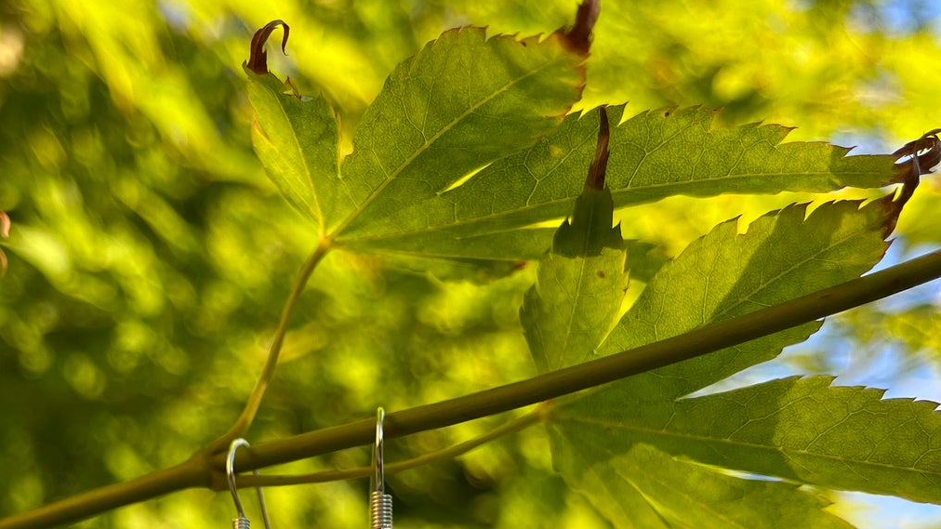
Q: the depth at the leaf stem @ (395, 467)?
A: The camera is 7.9in from the leaf stem @ (395, 467).
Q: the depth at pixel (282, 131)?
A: The camera is 7.3in from pixel (282, 131).
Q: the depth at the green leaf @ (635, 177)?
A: The camera is 7.1in from the green leaf @ (635, 177).
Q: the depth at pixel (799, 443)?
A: The camera is 6.8in from pixel (799, 443).
